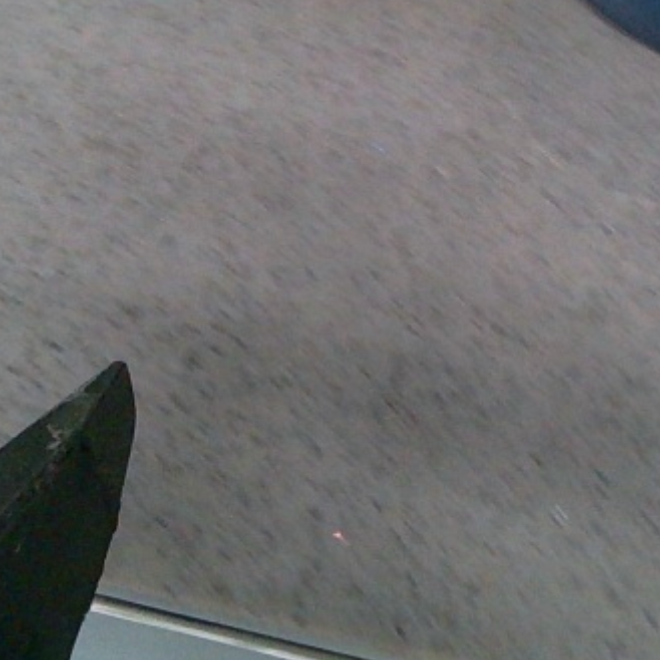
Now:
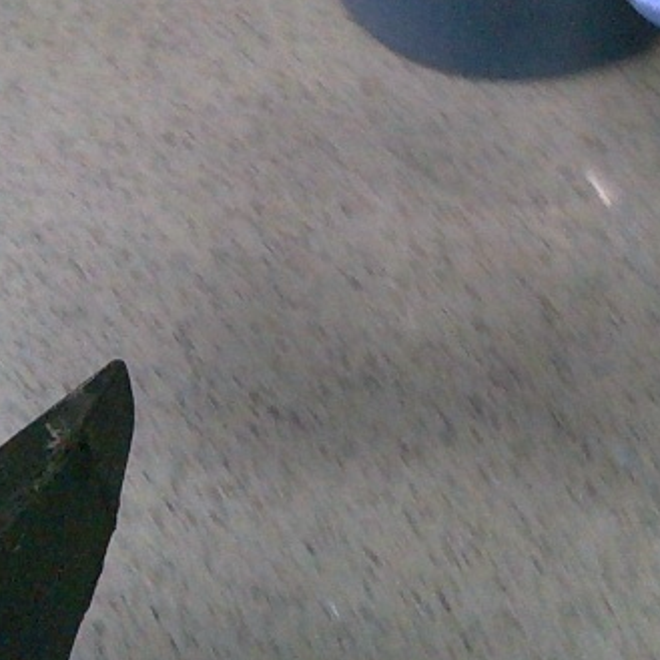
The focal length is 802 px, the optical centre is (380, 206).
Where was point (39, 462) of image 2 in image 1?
on the gripper
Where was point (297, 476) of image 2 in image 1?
[523, 391]
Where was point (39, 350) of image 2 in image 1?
[240, 230]
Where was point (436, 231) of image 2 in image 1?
[651, 188]
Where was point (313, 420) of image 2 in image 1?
[538, 340]
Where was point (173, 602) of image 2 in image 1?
[396, 495]
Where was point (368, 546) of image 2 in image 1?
[597, 464]
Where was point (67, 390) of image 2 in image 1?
[272, 274]
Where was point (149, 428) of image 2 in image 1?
[366, 324]
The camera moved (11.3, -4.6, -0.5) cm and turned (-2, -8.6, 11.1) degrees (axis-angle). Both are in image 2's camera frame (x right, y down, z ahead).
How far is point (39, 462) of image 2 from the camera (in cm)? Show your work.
In image 1: it moves with the camera, so can't triangulate
Depth by eye ≈ 7.9 cm
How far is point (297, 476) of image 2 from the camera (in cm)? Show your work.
In image 1: (523, 391)
Lens distortion: small
Corrected for the turn = (523, 391) rotated by (2, 8.6, -11.1) degrees = (681, 325)
Shift in x = 681 - 297 = 384 px
Pixels from centre = 681 - 380 = 301 px
Depth = (focal length * move right - pixels from centre * move ahead) / shift = (802 * 11.3 - 301 * (-0.5)) / 384 = (9062.6 - (-150.5)) / 384 = 9213.1 / 384 = 24.0 cm
